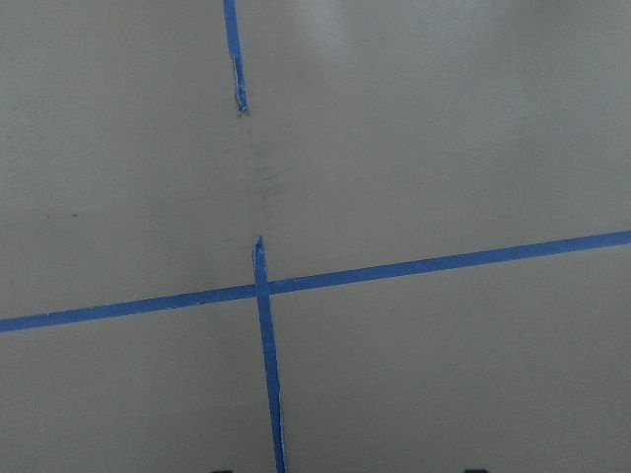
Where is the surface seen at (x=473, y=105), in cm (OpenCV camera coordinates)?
(13.0, -11.0, 37.9)

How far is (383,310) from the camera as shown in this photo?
0.351m

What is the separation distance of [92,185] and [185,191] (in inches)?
3.08

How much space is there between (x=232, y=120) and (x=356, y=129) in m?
0.104

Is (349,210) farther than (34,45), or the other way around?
(34,45)

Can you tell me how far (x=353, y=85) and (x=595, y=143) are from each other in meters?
0.202

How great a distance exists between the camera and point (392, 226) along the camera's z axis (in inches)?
14.28

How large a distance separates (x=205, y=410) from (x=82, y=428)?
0.094 m

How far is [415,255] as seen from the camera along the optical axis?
14.09 inches

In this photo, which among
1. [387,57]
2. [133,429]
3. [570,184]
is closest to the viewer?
[133,429]

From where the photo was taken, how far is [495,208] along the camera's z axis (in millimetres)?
363

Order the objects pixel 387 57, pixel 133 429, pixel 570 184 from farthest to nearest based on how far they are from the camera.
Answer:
pixel 387 57 > pixel 570 184 > pixel 133 429

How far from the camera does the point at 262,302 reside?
1.165 feet

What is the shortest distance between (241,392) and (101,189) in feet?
0.654

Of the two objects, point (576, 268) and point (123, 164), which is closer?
point (576, 268)

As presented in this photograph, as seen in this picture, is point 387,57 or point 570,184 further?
point 387,57

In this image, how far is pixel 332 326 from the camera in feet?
1.148

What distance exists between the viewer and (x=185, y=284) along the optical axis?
1.180ft

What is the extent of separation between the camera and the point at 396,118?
1.245 ft

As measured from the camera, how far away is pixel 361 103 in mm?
383

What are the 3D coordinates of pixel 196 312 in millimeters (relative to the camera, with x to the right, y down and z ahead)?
(-92, 57, 355)

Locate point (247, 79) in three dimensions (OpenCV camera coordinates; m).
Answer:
(-0.058, -0.136, 0.390)

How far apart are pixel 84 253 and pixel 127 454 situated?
0.157m
